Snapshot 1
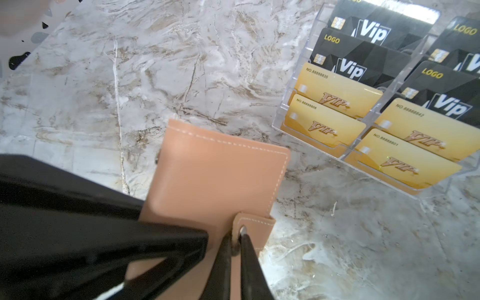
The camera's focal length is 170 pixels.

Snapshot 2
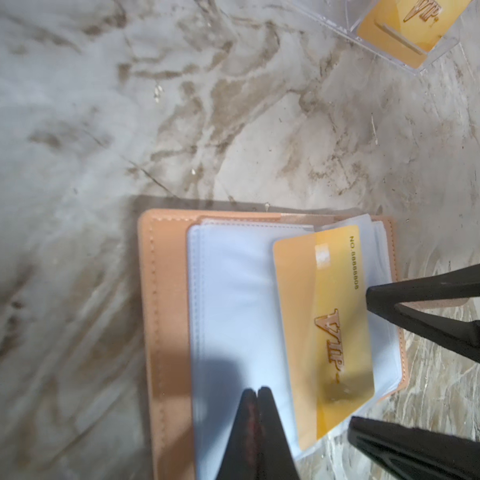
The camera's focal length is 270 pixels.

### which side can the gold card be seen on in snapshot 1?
right

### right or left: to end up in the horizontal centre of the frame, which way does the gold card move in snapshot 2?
left

